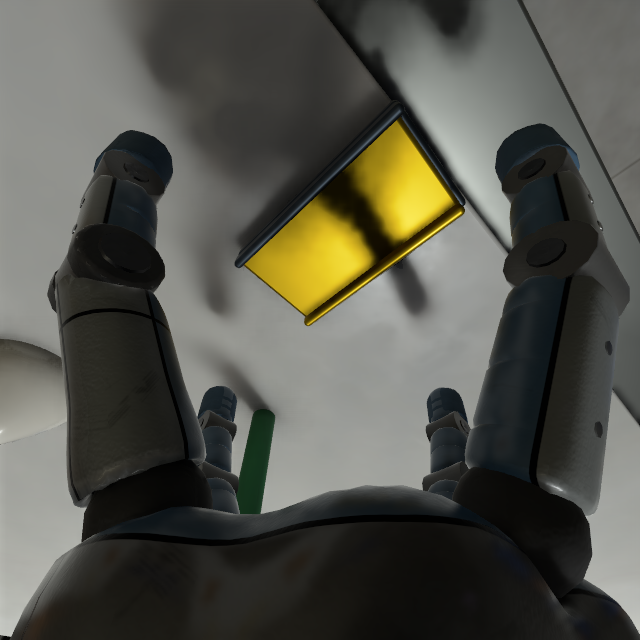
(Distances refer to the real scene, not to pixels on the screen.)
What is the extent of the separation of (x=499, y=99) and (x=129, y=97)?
140mm

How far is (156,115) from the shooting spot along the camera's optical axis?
127mm

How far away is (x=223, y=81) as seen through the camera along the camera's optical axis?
12.0 centimetres

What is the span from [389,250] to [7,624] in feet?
3.67

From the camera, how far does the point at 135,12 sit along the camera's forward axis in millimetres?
109

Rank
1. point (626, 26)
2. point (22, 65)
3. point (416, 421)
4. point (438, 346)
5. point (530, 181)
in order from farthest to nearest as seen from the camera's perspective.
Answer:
point (626, 26) → point (416, 421) → point (438, 346) → point (22, 65) → point (530, 181)

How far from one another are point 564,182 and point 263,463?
0.648ft

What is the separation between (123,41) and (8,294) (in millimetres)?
144

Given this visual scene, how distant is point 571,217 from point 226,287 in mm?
147

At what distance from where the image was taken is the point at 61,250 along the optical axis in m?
0.16

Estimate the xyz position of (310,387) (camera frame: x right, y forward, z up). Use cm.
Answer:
(-0.6, 22.0, -4.4)

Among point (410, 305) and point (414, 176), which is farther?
point (410, 305)

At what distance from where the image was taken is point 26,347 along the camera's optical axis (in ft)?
0.66

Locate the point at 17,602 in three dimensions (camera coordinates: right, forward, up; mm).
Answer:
(-532, 595, -497)

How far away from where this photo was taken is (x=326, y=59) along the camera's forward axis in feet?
0.38

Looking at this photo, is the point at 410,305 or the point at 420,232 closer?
the point at 420,232

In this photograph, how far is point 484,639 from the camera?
0.03 meters

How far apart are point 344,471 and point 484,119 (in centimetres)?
26.0

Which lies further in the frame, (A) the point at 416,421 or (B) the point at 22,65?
(A) the point at 416,421

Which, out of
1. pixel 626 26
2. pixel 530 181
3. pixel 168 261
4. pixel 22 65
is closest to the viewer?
pixel 530 181

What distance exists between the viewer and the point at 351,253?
0.15 meters

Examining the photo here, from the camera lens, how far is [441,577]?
0.03m

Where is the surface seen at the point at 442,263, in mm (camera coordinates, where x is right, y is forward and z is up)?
(59, 162, 27)
